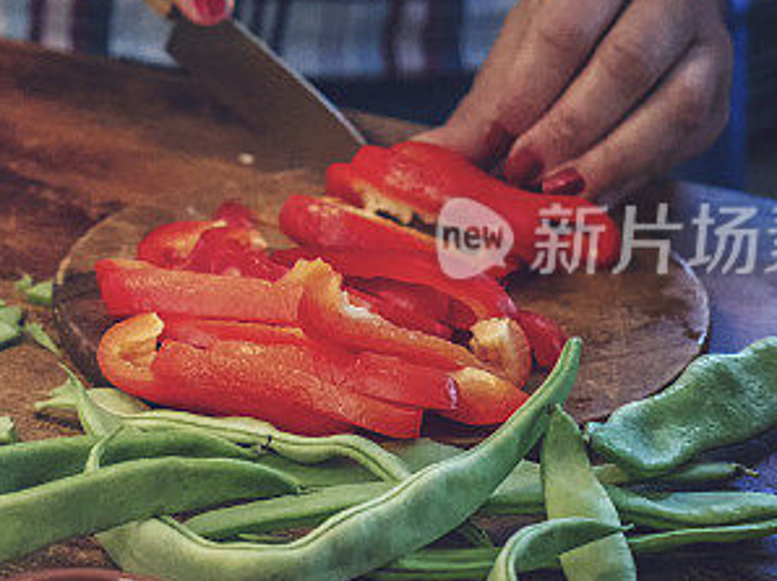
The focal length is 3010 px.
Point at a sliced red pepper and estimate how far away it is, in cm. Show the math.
Position in the image: (327, 360)
Edges: (168, 319), (454, 394)
Apparent size = √((454 - 168)² + (394 - 319)²) = 296 px
Physical size ≈ 9.8 cm
Distance = focal length × physical size / apparent size = 3010 × 9.8 / 296 = 99.7 cm
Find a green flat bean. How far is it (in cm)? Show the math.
Position in the image: (353, 527)
Edges: (129, 569), (577, 371)
Apparent size = √((577 - 129)² + (569 - 371)²) = 490 px
Physical size ≈ 14.9 cm
Distance = focal length × physical size / apparent size = 3010 × 14.9 / 490 = 91.5 cm
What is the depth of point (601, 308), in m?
1.098
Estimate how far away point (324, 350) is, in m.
1.012
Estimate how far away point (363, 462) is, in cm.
96.2
